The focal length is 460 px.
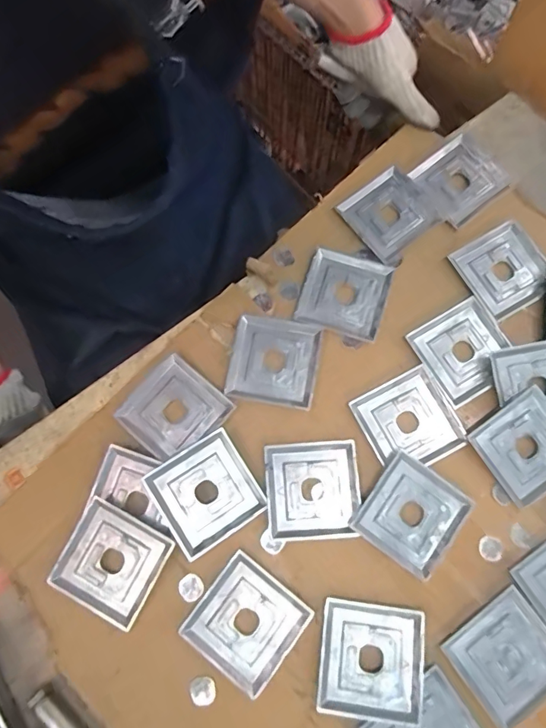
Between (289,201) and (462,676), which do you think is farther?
(289,201)

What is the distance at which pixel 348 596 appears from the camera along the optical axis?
1.405ft

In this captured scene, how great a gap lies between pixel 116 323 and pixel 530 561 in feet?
1.571

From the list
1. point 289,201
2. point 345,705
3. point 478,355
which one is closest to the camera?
point 345,705

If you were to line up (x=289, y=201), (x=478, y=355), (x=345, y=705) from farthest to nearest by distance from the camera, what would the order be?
1. (x=289, y=201)
2. (x=478, y=355)
3. (x=345, y=705)

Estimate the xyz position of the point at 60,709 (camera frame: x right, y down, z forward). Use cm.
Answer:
(-18.6, 30.2, 40.1)

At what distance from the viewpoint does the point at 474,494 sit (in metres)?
0.449

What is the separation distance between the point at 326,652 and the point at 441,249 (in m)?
0.422

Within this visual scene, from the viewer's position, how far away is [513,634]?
421 millimetres

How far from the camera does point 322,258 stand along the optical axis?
50.8 cm

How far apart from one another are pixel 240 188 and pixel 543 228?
1.132ft

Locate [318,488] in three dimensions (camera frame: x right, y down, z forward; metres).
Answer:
(0.045, 0.121, 0.449)

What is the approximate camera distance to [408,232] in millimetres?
516

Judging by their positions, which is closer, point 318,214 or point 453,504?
point 453,504

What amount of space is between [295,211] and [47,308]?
30.0cm

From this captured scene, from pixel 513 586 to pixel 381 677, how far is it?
148mm

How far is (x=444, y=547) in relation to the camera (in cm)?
43.9

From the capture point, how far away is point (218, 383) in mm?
473

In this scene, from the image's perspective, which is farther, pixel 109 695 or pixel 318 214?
pixel 318 214

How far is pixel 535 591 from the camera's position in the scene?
42.9 cm

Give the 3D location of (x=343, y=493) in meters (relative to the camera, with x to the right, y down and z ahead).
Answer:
(0.068, 0.126, 0.447)

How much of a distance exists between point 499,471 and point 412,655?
18.8cm

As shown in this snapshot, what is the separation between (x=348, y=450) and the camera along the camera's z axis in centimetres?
45.7
